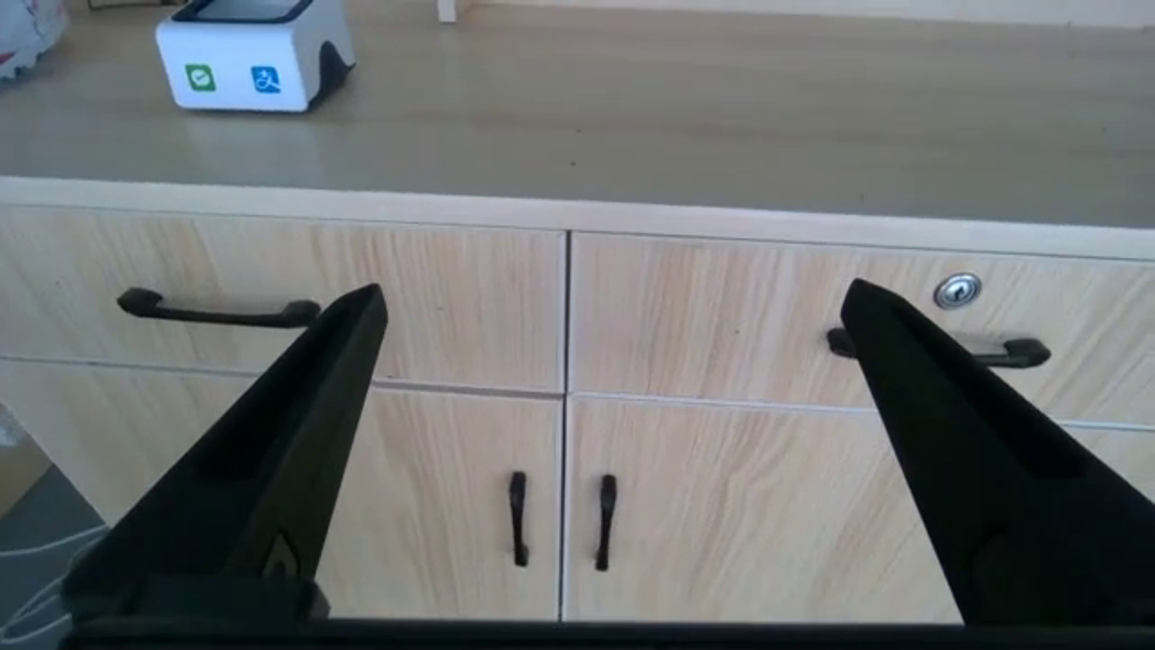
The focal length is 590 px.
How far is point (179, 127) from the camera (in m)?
0.34
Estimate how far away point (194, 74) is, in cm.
35.2
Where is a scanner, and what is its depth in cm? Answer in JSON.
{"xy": [253, 53], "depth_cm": 34.5}
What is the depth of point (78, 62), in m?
0.42
